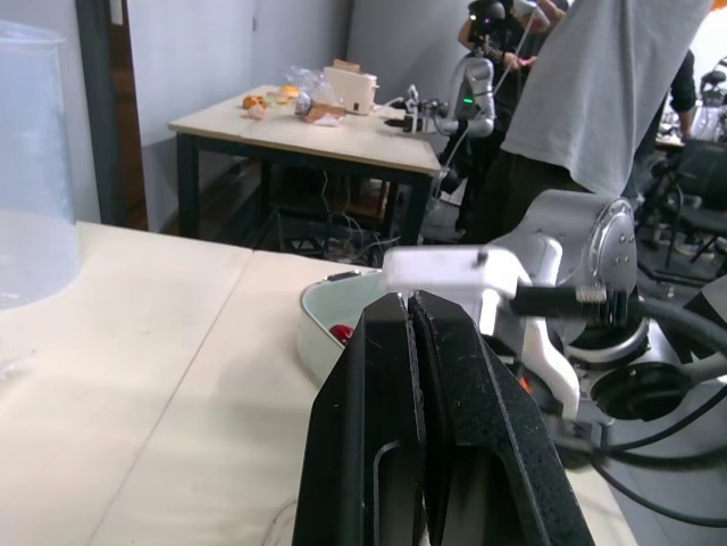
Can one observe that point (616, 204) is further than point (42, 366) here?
No

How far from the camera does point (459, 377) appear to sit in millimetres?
65

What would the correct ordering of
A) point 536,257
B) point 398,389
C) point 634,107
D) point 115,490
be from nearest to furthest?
1. point 398,389
2. point 536,257
3. point 115,490
4. point 634,107

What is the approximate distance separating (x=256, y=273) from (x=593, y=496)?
1.493 feet

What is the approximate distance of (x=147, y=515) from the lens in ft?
0.982

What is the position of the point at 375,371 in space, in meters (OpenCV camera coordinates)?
(0.002, 0.014, 0.066)

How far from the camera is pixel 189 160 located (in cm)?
136.9

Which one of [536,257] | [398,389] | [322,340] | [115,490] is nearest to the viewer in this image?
[398,389]

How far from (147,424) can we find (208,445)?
0.056 metres

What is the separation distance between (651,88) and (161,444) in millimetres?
1125

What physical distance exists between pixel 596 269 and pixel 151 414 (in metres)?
0.355

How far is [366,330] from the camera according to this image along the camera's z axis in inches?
2.95

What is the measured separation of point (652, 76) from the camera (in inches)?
37.67

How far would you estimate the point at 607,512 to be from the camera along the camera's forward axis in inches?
12.61

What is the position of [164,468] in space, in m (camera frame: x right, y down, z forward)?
(-0.150, 0.144, 0.333)

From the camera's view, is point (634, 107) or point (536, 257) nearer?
point (536, 257)

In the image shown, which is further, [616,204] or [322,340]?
[322,340]

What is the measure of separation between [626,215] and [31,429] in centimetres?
44.3

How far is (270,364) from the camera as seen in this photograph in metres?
0.453

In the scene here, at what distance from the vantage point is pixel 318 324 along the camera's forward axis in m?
0.399

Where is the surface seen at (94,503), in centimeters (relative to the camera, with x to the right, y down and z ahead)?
(-18.3, 15.5, 30.2)

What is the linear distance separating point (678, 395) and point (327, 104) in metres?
1.441

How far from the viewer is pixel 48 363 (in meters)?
0.407
